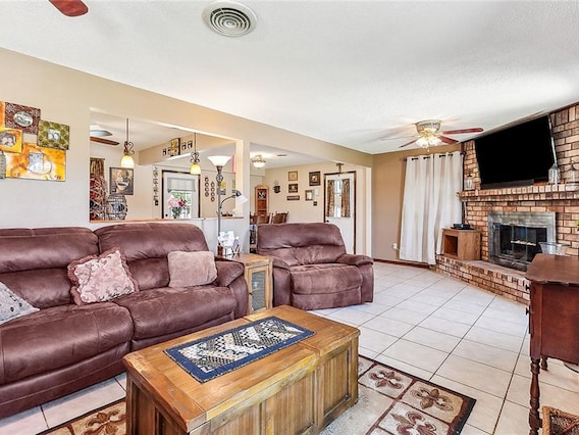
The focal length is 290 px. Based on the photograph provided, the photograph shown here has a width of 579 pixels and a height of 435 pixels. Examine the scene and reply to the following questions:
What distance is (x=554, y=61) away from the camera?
2.46 meters

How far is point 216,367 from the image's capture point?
130cm

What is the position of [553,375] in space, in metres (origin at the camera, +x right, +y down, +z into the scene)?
(1.89, 1.13, 2.16)

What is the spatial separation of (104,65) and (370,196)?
212 inches

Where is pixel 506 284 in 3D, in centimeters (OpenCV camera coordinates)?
(289, 89, 400)

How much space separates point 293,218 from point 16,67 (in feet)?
21.1

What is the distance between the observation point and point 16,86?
7.42ft

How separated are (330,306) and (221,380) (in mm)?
2481

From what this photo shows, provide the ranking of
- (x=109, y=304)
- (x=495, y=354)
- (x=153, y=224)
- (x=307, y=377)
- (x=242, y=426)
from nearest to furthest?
(x=242, y=426) → (x=307, y=377) → (x=109, y=304) → (x=495, y=354) → (x=153, y=224)

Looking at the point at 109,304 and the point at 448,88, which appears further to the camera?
the point at 448,88

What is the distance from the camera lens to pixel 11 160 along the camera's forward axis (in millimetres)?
2233

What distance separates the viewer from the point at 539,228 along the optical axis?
4.00m

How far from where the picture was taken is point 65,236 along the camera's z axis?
2.32 metres

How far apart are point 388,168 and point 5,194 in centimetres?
606

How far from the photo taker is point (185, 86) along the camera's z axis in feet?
9.50

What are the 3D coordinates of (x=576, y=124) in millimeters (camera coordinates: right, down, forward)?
(3351, -1091, 3522)

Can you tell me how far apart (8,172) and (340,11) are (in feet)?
8.80

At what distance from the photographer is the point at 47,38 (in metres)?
2.09

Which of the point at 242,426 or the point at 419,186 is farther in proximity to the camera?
the point at 419,186

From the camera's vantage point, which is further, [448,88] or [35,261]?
[448,88]

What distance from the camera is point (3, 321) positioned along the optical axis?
1.68 m

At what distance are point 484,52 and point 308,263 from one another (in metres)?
2.89

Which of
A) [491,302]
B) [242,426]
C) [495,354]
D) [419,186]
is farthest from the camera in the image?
[419,186]
